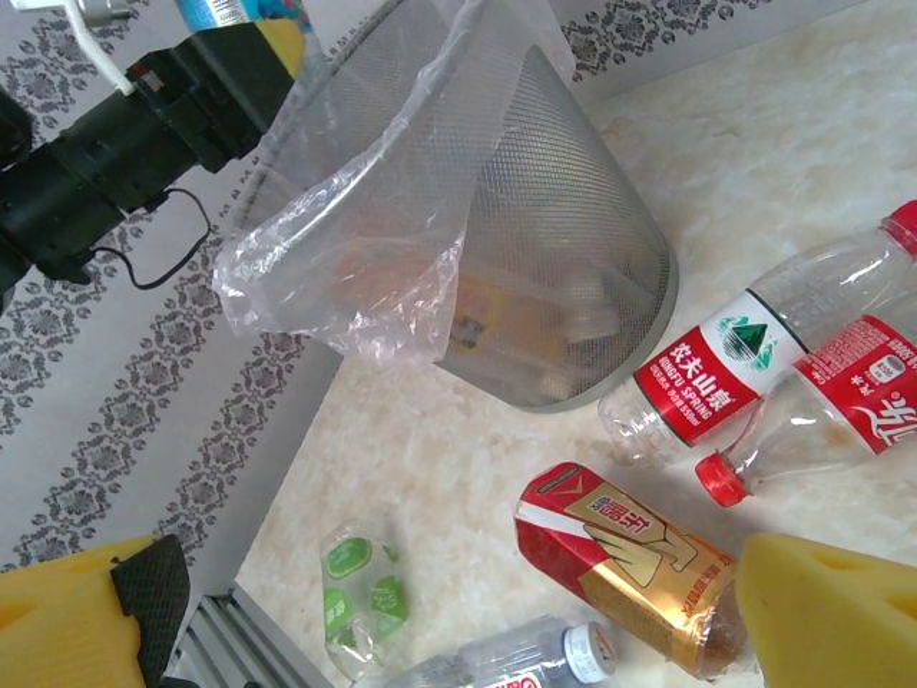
> If the robot visits the white cap at (591, 658) first and then the bottle at (841, 407), which way does it travel between them, left or right?
A) right B) left
A
> Measuring each object's horizontal distance from the right edge of the image, which is closer, the white cap at (591, 658) or the bottle at (841, 407)?
A) the white cap B) the bottle
B
